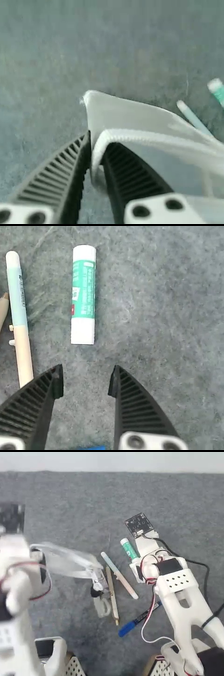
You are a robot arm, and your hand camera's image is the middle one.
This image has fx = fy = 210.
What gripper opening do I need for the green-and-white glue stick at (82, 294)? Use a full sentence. To grasp the green-and-white glue stick at (82, 294), the gripper must open about 20 millimeters.
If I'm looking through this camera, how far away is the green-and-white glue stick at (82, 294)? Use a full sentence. The depth of the green-and-white glue stick at (82, 294) is 176 millimeters.
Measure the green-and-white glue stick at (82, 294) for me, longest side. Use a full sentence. In real life, the green-and-white glue stick at (82, 294) is about 85 millimeters long.
